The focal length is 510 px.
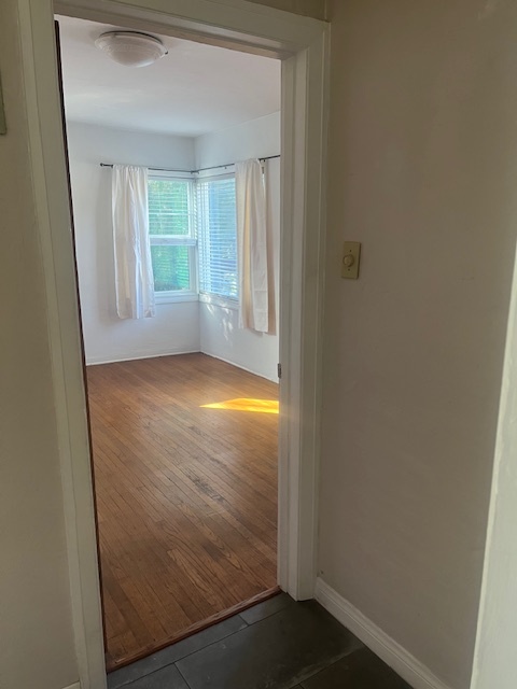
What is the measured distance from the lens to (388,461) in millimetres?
1615

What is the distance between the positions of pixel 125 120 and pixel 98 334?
2205 mm

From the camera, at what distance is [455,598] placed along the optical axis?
1.45 m

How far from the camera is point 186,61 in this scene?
298cm

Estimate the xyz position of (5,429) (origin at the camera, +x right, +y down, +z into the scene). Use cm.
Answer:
(-66, 22, 132)

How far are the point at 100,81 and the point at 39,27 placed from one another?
2.58m

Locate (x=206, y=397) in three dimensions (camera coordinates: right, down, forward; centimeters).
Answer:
(-47, 48, 454)

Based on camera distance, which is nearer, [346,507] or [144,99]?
[346,507]

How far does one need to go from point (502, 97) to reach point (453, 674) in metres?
1.56

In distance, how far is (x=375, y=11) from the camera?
4.78 ft

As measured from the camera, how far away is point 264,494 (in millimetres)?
2830

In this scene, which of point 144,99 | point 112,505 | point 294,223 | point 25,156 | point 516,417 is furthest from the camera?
point 144,99

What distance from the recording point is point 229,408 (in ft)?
13.9

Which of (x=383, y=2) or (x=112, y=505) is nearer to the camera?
(x=383, y=2)

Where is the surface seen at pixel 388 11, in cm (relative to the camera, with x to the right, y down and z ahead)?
(36, -93, 142)

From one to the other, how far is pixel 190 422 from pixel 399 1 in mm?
3116

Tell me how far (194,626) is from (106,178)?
4.63 m

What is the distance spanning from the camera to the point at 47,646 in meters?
1.47

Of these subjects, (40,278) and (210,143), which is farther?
(210,143)

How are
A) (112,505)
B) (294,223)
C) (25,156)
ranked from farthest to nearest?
(112,505) > (294,223) > (25,156)

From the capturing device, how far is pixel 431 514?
1.50m

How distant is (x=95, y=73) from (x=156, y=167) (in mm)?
2304

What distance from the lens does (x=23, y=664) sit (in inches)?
56.8
